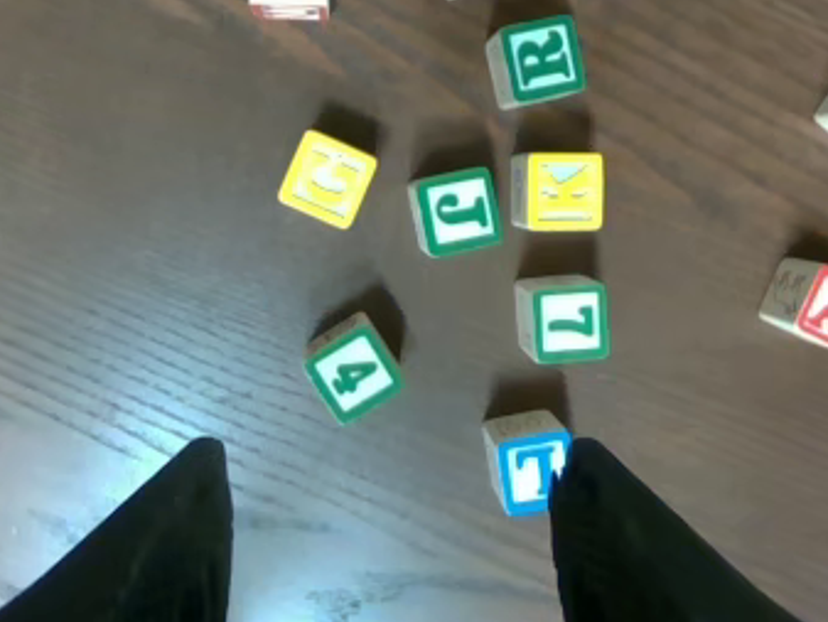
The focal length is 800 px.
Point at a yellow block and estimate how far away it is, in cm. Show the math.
Location: (323, 185)
Opposite edges: (290, 164), (362, 195)
Apparent size = √((362 - 290)² + (195 - 164)²) = 78 px
Actual size ≈ 3.0 cm
Depth = focal length · actual size / apparent size = 800 · 3.0 / 78 = 30.8 cm
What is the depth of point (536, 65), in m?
0.311
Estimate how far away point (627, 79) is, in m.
0.344
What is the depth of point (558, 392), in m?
0.346
